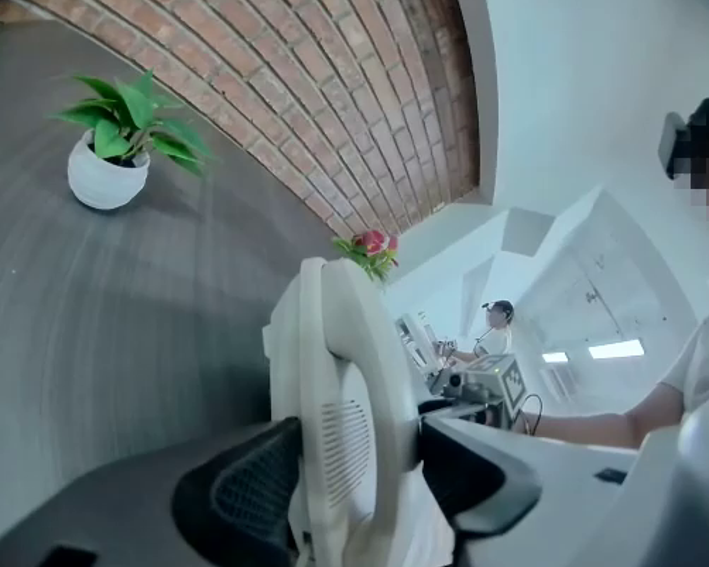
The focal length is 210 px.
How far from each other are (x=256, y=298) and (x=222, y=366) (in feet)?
0.31

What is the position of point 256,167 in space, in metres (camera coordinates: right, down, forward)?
(-0.241, -0.297, 0.486)

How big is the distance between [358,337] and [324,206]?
2.359 ft

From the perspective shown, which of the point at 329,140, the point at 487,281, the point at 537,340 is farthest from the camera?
the point at 537,340

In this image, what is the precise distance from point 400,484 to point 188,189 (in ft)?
1.08

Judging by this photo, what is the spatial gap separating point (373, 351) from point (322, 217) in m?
0.75

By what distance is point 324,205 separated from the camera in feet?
2.42

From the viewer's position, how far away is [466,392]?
0.806ft

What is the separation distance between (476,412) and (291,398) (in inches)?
9.19

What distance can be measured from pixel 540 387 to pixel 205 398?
6.59 metres

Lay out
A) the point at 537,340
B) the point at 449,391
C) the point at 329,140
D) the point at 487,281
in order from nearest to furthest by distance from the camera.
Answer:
the point at 449,391 < the point at 329,140 < the point at 487,281 < the point at 537,340

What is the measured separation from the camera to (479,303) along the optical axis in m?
2.32

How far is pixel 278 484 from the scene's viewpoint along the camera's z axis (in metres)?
0.06

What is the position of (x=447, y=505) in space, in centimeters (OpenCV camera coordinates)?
(3.5, 8.2, 5.0)

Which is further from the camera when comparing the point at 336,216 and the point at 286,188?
the point at 336,216

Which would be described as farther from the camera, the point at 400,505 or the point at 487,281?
the point at 487,281

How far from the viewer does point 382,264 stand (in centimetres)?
34.3

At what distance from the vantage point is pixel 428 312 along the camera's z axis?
2173mm

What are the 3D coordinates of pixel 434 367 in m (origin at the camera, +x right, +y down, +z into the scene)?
(0.622, 0.639, 1.504)

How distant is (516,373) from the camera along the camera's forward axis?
230mm

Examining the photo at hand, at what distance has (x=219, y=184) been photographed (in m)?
0.29

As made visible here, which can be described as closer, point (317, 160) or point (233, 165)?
point (233, 165)

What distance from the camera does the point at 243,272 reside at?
0.738ft
